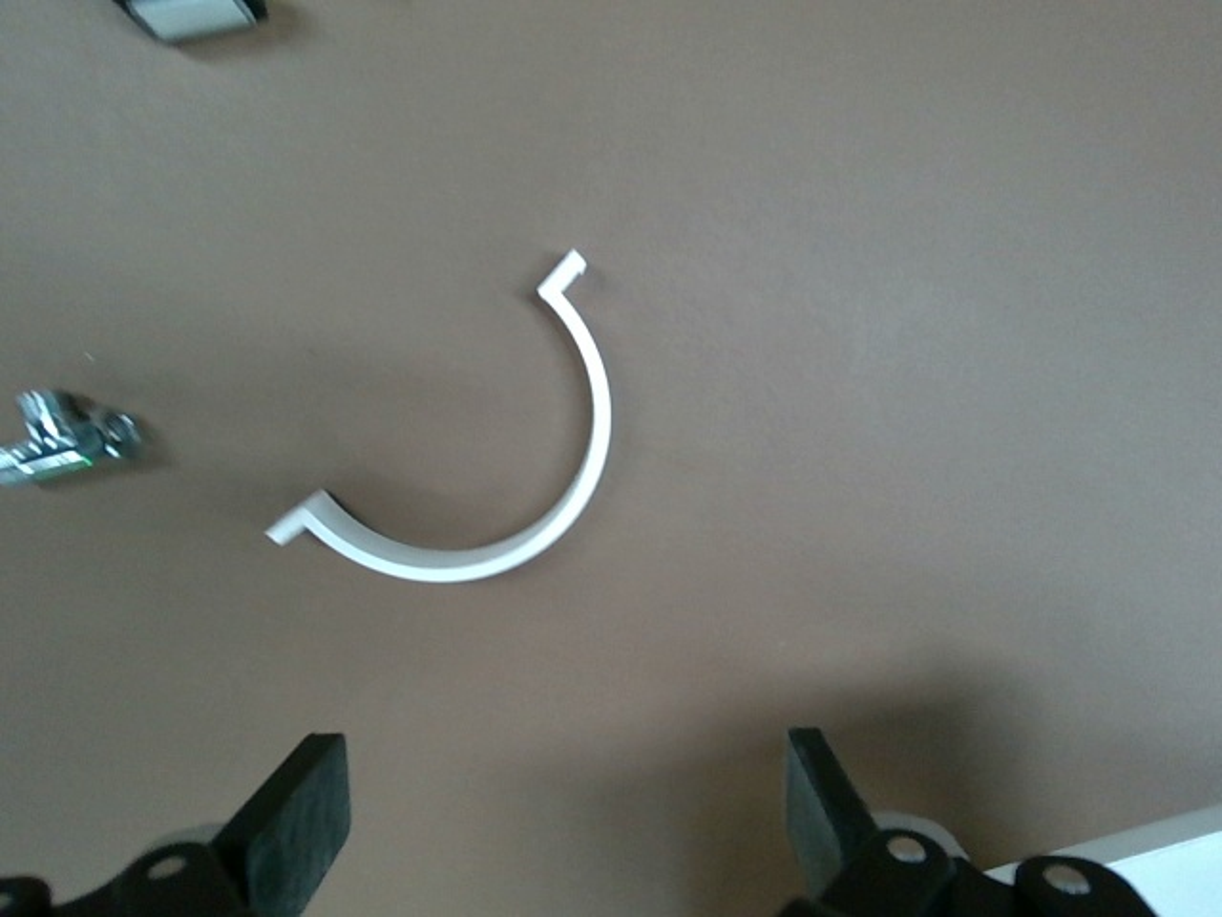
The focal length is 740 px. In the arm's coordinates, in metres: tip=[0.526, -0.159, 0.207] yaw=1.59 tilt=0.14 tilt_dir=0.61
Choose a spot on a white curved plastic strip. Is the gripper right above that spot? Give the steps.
White curved plastic strip: at (548, 528)
Going straight down, the gripper lands at: (562, 513)
Gap right in the image ≈ -0.006 m
Gap up in the image ≈ -0.007 m
Image right, in the arm's axes = (cos(yaw), sin(yaw)) = (cos(1.59), sin(1.59)) = (-0.019, 1.000)
Image up, in the arm's axes = (-sin(yaw), cos(yaw)) = (-1.000, -0.019)
Move = gap right × image right + gap up × image up = -0.006 × (-0.019, 1.000) + (-0.007) × (-1.000, -0.019) = (0.007, -0.006) m
Target = tip + move = (0.526, -0.159) + (0.007, -0.006) = (0.533, -0.165) m
Distance to move = √(0.007² + (-0.006)²) = 0.009 m
Lined up (within 0.02 m)? 0.009 < 0.02, so yes
